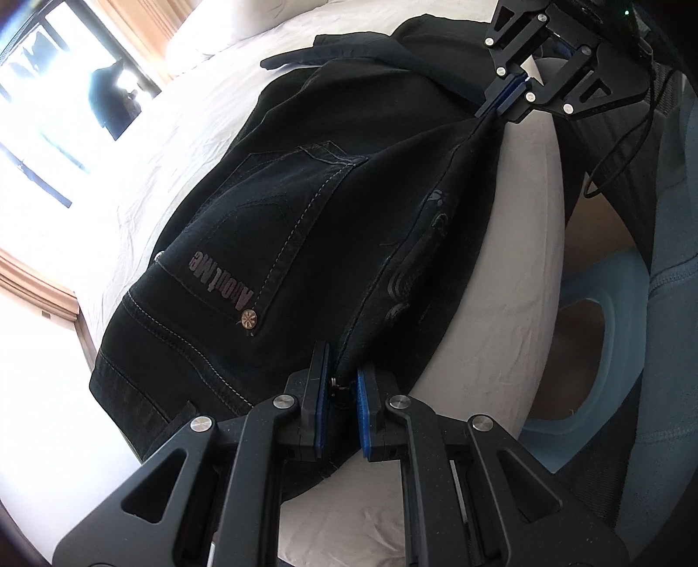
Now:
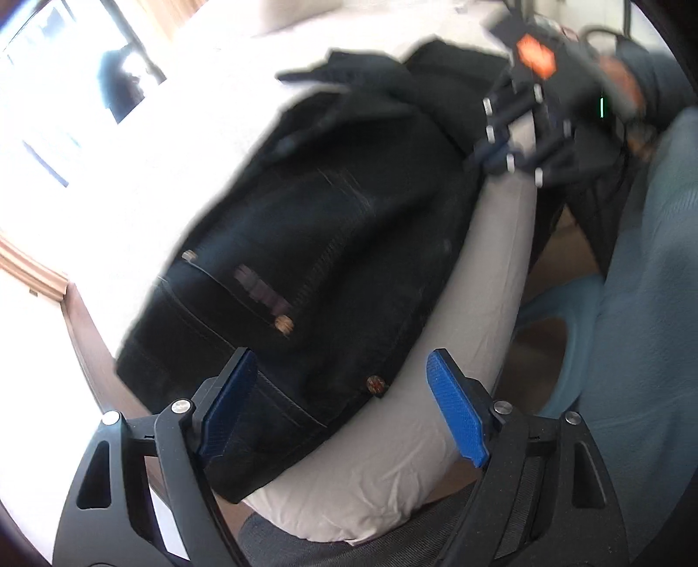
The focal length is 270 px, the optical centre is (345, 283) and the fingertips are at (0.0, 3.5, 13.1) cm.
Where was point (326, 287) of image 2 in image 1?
[296, 271]
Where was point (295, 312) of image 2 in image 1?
[260, 304]
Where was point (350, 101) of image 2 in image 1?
[331, 67]
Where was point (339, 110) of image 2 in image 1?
[318, 76]
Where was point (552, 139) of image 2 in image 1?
[572, 69]
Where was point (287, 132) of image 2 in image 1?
[265, 111]
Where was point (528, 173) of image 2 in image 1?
[552, 112]
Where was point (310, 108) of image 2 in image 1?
[292, 86]
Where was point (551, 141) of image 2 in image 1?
[572, 71]
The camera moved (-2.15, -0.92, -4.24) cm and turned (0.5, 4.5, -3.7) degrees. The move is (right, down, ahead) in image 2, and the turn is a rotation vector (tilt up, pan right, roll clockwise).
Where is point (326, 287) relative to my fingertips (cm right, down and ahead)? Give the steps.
Same point in image 1: (296, 271)
Lens distortion: small
Without the rotation = (296, 271) rotated by (-0.5, -4.5, 3.7) degrees = (275, 269)
Parallax in x = 275 − 326 = -51 px
Pixels from centre = 275 − 345 = -70 px
Depth = (focal length × move right − pixels from centre × move ahead) ÷ parallax = (270 × (-2.15) − (-70) × (-4.24)) ÷ (-51) = (-580.5 − 296.8) ÷ (-51) = -877.3 ÷ (-51) = 17.2 cm
Right of the camera = (x − centre x) × depth ÷ focal length = (326 − 345) × 17.2 ÷ 270 = -1.2 cm
Down from the camera = (y − centre y) × depth ÷ focal length = (287 − 283) × 17.2 ÷ 270 = 0.3 cm
Offset = (right, down, depth) − fingertips = (-1.2, 0.3, 17.2) − (0.0, 3.5, 13.1) = (-1.2, -3.2, 4.1) cm
Between the fingers? no
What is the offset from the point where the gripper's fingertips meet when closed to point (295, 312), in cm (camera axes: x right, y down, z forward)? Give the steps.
Same point in image 1: (260, 304)
Lens distortion: small
Without the rotation = (260, 304) rotated by (-0.5, -4.5, 3.7) degrees = (235, 301)
Parallax in x = 235 − 295 = -60 px
Pixels from centre = 235 − 345 = -110 px
Depth = (focal length × move right − pixels from centre × move ahead) ÷ parallax = (270 × (-2.15) − (-110) × (-4.24)) ÷ (-60) = (-580.5 − 466.4) ÷ (-60) = -1046.9 ÷ (-60) = 17.4 cm
Right of the camera = (x − centre x) × depth ÷ focal length = (295 − 345) × 17.4 ÷ 270 = -3.2 cm
Down from the camera = (y − centre y) × depth ÷ focal length = (312 − 283) × 17.4 ÷ 270 = 1.9 cm
Offset = (right, down, depth) − fingertips = (-3.2, 1.9, 17.4) − (0.0, 3.5, 13.1) = (-3.2, -1.6, 4.3) cm
Between the fingers? no
